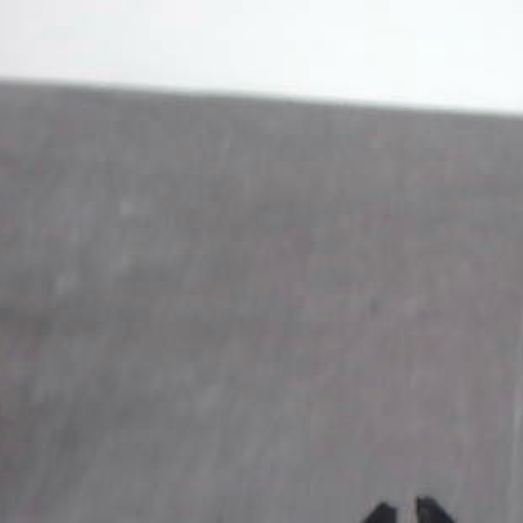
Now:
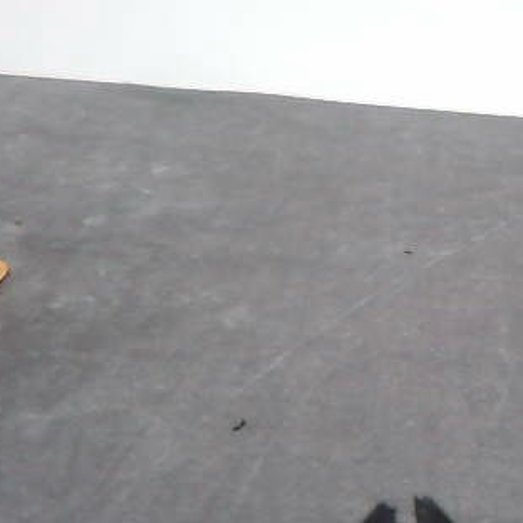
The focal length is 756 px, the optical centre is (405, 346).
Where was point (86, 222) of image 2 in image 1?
[59, 283]
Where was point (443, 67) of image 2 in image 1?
[412, 66]
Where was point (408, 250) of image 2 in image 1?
[374, 304]
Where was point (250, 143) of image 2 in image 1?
[218, 165]
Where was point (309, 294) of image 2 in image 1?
[278, 366]
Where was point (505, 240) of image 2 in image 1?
[468, 285]
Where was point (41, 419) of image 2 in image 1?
out of view
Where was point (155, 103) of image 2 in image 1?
[120, 112]
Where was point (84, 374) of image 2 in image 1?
[68, 479]
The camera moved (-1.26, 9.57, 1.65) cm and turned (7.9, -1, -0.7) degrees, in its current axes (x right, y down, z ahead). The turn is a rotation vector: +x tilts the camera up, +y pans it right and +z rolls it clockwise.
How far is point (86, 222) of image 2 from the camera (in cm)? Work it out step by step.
Match in image 1: (59, 283)
Lens distortion: small
Corrected for the turn = (59, 283) rotated by (-7.9, 1, 0.7) degrees = (76, 383)
Parallax in y = 383 - 222 = 161 px
Pixels from centre = 383 - 346 = 37 px
Depth = (focal length * move down - pixels from centre * move ahead) / parallax = (756 * 9.57 - 37 * 1.65) / 161 = (7234.92 - 61.05) / 161 = 7173.87 / 161 = 44.6 cm
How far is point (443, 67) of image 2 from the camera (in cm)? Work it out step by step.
Match in image 1: (412, 66)
Lens distortion: small
Corrected for the turn = (412, 66) rotated by (-7.9, 1, 0.7) degrees = (427, 180)
Parallax in y = 180 - 67 = 113 px
Pixels from centre = 180 - 346 = -166 px
Depth = (focal length * move down - pixels from centre * move ahead) / parallax = (756 * 9.57 - (-166) * 1.65) / 113 = (7234.92 - (-273.9)) / 113 = 7508.82 / 113 = 66.4 cm
